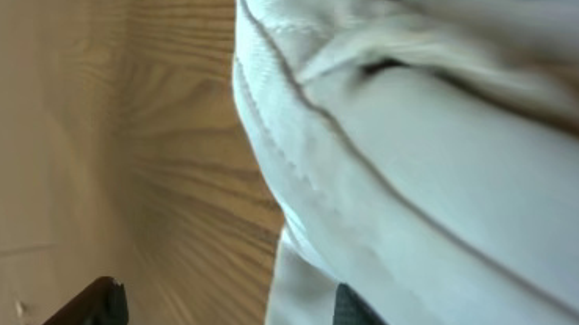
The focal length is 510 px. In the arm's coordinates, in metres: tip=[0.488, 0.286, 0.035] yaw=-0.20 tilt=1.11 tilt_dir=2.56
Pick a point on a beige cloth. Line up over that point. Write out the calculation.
Beige cloth: at (501, 173)
Where the gripper would land: (394, 267)
Gap right in the image ≈ 0.029 m
Gap up in the image ≈ 0.027 m
Image right, in the arm's axes = (cos(yaw), sin(yaw)) = (cos(-0.20), sin(-0.20)) = (0.980, -0.199)
Image up, in the arm's axes = (-sin(yaw), cos(yaw)) = (0.199, 0.980)
Move = gap right · image right + gap up · image up = 0.029 · (0.980, -0.199) + 0.027 · (0.199, 0.980) = (0.034, 0.021) m
Goal = tip + move = (0.488, 0.286) + (0.034, 0.021) = (0.522, 0.307) m
Distance to move = √(0.034² + 0.021²) = 0.040 m
Already lined up (within 0.02 m)? 0.040 ≥ 0.02, so no
